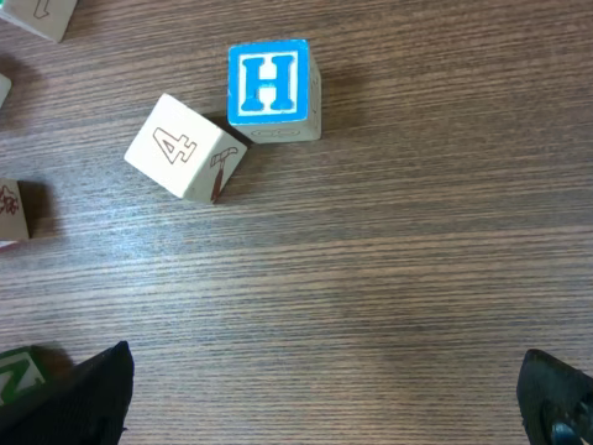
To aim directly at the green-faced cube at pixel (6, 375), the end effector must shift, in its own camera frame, down.
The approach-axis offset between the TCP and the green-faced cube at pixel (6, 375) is 5.5 cm.
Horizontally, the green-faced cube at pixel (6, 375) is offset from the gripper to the left.
